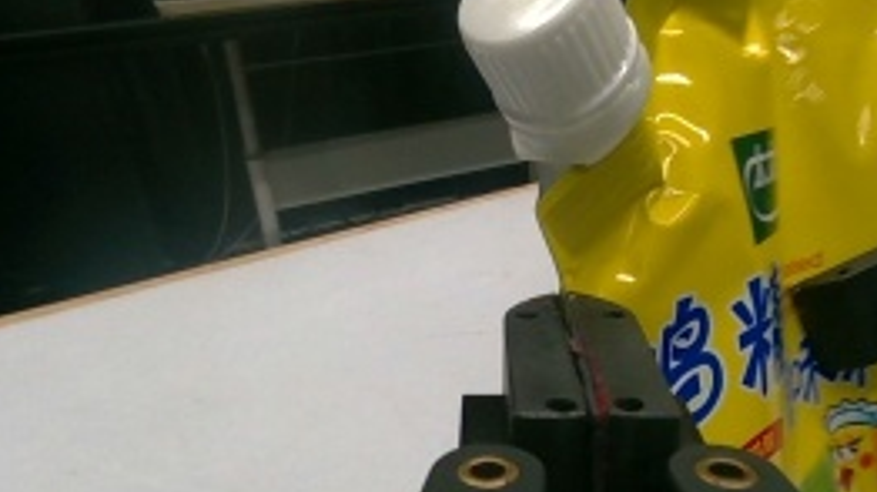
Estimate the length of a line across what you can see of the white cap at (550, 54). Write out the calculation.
Real size ≈ 2.1 cm
Edges: (491, 83), (627, 18)
Size in the image = √((627 - 491)² + (83 - 18)²) = 151 px
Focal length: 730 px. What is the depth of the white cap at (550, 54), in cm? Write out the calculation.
Depth = focal length × real size / size in the image = 730 × 2.1 / 151 = 10.2 cm
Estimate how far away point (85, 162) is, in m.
1.54
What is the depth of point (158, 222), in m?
1.63
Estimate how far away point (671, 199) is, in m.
0.13
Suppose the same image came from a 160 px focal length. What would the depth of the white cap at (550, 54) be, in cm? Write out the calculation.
Depth = focal length × real size / size in the image = 160 × 2.1 / 151 = 2.2 cm
